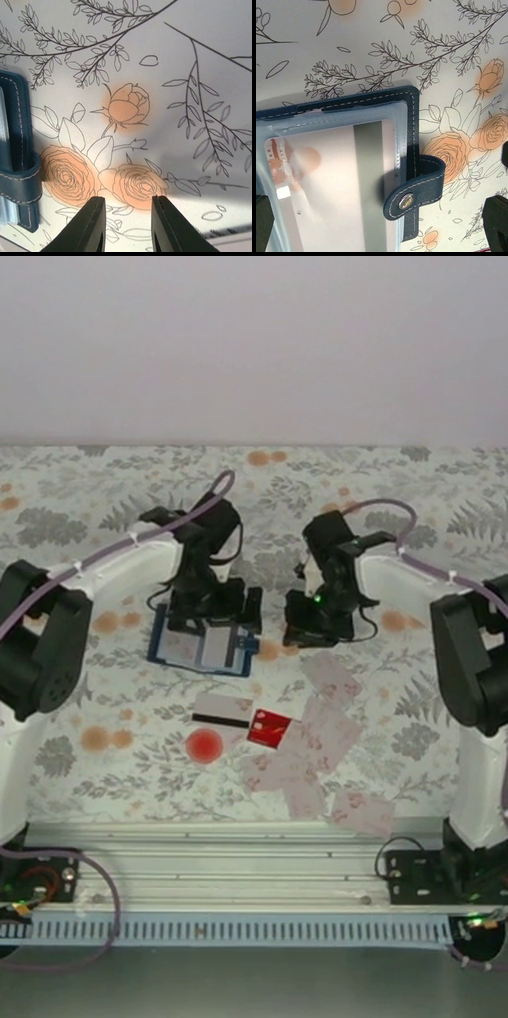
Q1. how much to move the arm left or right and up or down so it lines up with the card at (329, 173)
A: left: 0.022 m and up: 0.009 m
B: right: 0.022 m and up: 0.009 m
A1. A

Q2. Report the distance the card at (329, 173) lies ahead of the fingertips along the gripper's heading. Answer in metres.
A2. 0.010 m

